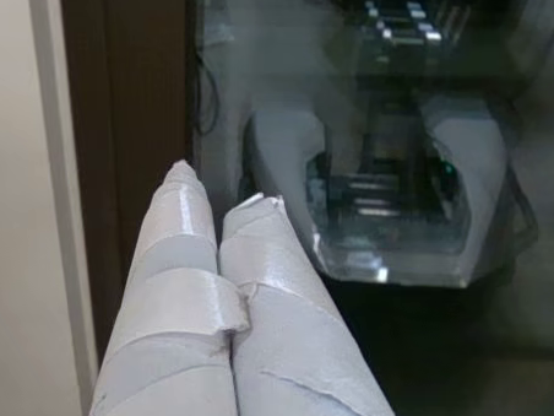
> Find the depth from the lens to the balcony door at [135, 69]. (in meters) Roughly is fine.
0.65 meters.
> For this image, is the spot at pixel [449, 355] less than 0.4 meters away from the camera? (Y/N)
N.
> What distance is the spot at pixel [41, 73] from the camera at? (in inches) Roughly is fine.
22 inches.
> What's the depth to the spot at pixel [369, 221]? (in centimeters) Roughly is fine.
80 centimeters.
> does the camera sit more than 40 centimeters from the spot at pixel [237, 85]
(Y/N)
Y.
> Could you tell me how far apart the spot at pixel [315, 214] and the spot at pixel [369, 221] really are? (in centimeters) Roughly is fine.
5 centimeters.
